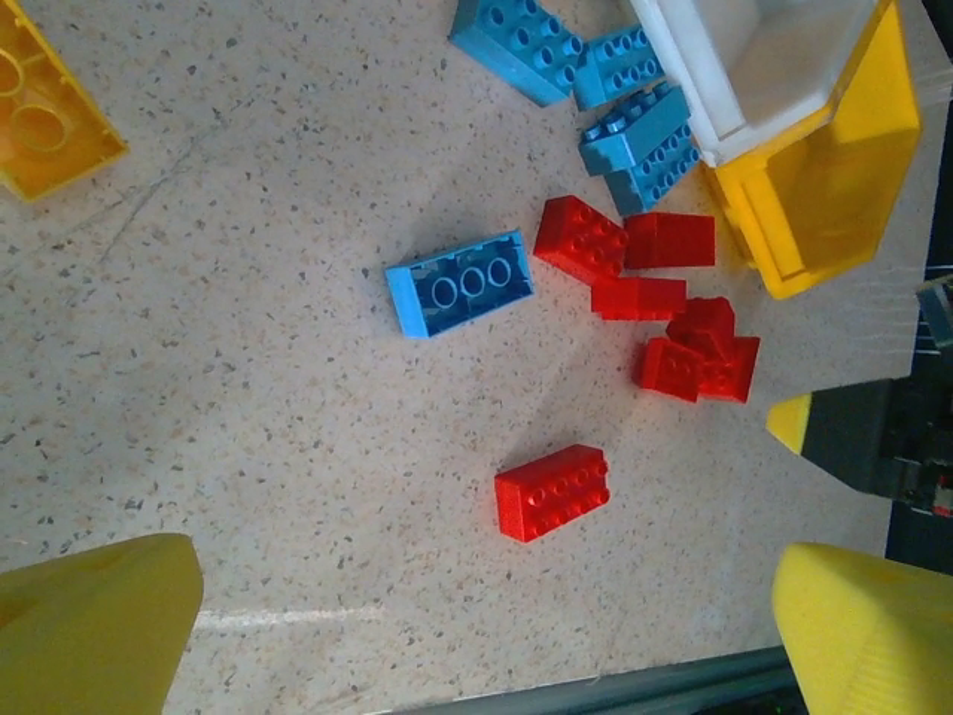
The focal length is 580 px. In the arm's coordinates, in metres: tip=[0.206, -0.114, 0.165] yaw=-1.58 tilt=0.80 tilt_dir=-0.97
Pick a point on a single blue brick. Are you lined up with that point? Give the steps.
Single blue brick: pixel (459, 280)
Spot straight below the gripper: (214, 434)
Gap right in the image ≈ 0.094 m
Gap up in the image ≈ 0.060 m
Image right, in the arm's axes = (cos(yaw), sin(yaw)) = (cos(-1.58), sin(-1.58)) = (-0.009, -1.000)
Image up, in the arm's axes = (-sin(yaw), cos(yaw)) = (1.000, -0.009)
Move = gap right * image right + gap up * image up = 0.094 * (-0.009, -1.000) + 0.060 * (1.000, -0.009) = (0.059, -0.095) m
Target = tip + move = (0.206, -0.114) + (0.059, -0.095) = (0.265, -0.209) m
Length of the move = sqrt(0.059^2 + (-0.095)^2) = 0.112 m
Lined up (within 0.02 m)? 0.112 >= 0.02, so no
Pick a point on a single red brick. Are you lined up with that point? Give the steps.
Single red brick: pixel (553, 492)
Spot straight below the gripper: (214, 434)
Gap right in the image ≈ 0.154 m
Gap up in the image ≈ -0.044 m
Image right, in the arm's axes = (cos(yaw), sin(yaw)) = (cos(-1.58), sin(-1.58)) = (-0.009, -1.000)
Image up, in the arm's axes = (-sin(yaw), cos(yaw)) = (1.000, -0.009)
Move = gap right * image right + gap up * image up = 0.154 * (-0.009, -1.000) + (-0.044) * (1.000, -0.009) = (-0.045, -0.154) m
Target = tip + move = (0.206, -0.114) + (-0.045, -0.154) = (0.161, -0.268) m
Length of the move = sqrt((-0.045)^2 + (-0.154)^2) = 0.160 m
Lined up (within 0.02 m)? 0.160 >= 0.02, so no
